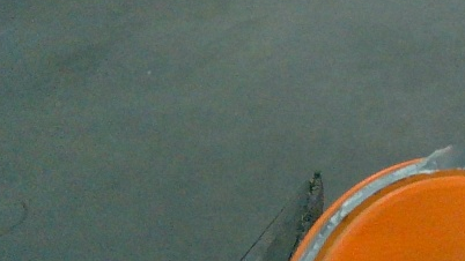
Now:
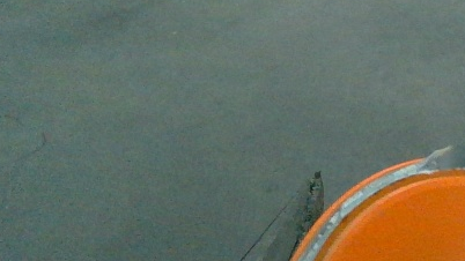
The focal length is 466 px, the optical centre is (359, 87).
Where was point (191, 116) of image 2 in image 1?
[179, 169]
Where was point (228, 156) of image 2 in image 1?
[223, 213]
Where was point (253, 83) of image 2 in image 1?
[238, 127]
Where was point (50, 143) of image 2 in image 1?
[33, 212]
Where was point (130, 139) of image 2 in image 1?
[118, 200]
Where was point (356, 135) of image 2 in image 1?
[349, 180]
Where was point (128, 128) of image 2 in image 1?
[115, 188]
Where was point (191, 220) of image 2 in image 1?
out of view
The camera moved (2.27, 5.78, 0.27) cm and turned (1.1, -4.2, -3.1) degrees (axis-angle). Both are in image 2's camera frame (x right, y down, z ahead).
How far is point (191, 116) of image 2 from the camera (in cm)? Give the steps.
Same point in image 1: (179, 169)
Lens distortion: small
With the camera's turn undone = (179, 169) rotated by (-1.1, 4.2, 3.1) degrees = (212, 167)
Shift in y = 167 - 116 = 51 px
Pixels from centre = 167 - 87 = 80 px
Depth = (focal length · move down - pixels from centre · move ahead) / shift = (466 · 5.78 - 80 · 0.27) / 51 = (2693.48 - 21.6) / 51 = 2671.88 / 51 = 52.4 cm
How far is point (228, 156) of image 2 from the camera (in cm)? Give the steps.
Same point in image 1: (223, 213)
Lens distortion: small
With the camera's turn undone = (223, 213) rotated by (-1.1, 4.2, 3.1) degrees = (252, 214)
Shift in y = 214 - 156 = 58 px
Pixels from centre = 214 - 87 = 127 px
Depth = (focal length · move down - pixels from centre · move ahead) / shift = (466 · 5.78 - 127 · 0.27) / 58 = (2693.48 - 34.29) / 58 = 2659.19 / 58 = 45.8 cm
